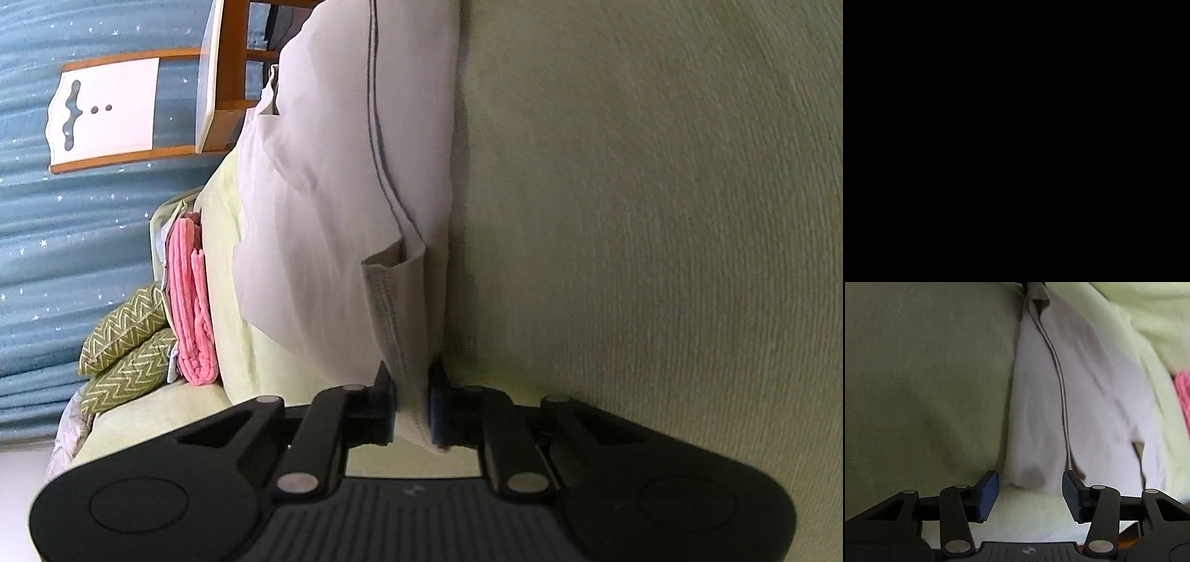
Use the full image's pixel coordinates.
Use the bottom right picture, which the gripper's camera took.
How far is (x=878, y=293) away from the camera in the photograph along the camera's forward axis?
0.133 m

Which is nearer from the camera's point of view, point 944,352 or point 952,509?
point 952,509

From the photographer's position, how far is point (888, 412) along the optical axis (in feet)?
0.397

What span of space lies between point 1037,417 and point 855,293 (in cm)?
16.6

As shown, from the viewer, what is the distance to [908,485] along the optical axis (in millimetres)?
118

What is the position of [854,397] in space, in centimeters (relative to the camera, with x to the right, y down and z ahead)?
(-8.9, -1.3, 10.9)

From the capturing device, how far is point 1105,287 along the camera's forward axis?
0.602 metres

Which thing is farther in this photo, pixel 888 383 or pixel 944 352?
pixel 944 352

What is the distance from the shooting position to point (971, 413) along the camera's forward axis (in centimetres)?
16.0

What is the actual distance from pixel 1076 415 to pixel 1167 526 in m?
0.162

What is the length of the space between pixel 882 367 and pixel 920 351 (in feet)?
0.098

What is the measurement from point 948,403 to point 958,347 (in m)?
0.047

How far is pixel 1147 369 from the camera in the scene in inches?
25.26

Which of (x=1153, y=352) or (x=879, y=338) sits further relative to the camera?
(x=1153, y=352)

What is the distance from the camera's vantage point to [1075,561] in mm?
51

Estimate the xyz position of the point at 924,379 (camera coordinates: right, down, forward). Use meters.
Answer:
(-0.058, -0.026, 0.142)

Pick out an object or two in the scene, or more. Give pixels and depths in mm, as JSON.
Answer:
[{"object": "garment", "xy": [1047, 383], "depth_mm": 207}]

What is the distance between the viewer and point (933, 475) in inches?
5.10
